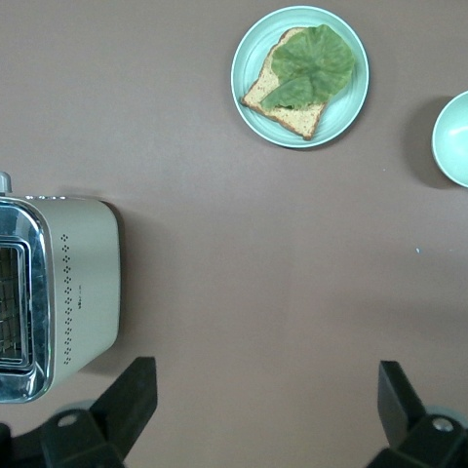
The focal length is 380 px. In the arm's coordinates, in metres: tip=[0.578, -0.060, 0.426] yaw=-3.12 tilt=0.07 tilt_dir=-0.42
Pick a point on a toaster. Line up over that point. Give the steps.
Toaster: at (47, 249)
Where the gripper would land: (303, 262)
Gap right in the picture ≈ -0.290 m
Gap up in the picture ≈ 0.040 m
Picture right, in the arm's axes = (cos(yaw), sin(yaw)) = (cos(-3.12), sin(-3.12)) = (-1.000, -0.022)
Picture up, in the arm's axes = (-sin(yaw), cos(yaw)) = (0.022, -1.000)
Move = gap right × picture right + gap up × picture up = -0.290 × (-1.000, -0.022) + 0.040 × (0.022, -1.000) = (0.291, -0.034) m
Goal = tip + move = (0.578, -0.060) + (0.291, -0.034) = (0.869, -0.094) m
Distance to move = √(0.291² + (-0.034)²) = 0.293 m
Lined up to begin with (within 0.02 m)? 0.293 ≥ 0.02, so no
